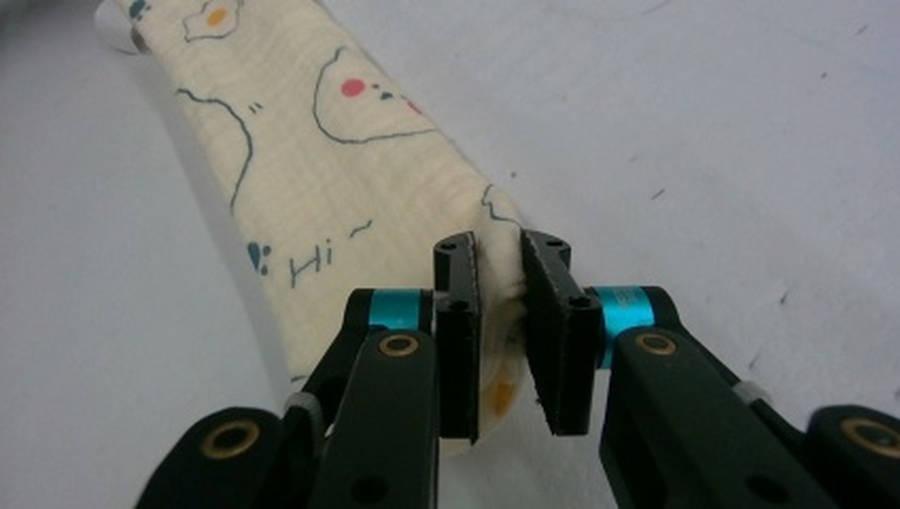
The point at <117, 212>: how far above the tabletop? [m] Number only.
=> 0.000
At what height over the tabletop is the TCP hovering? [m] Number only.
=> 0.021
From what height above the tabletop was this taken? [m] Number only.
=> 0.123
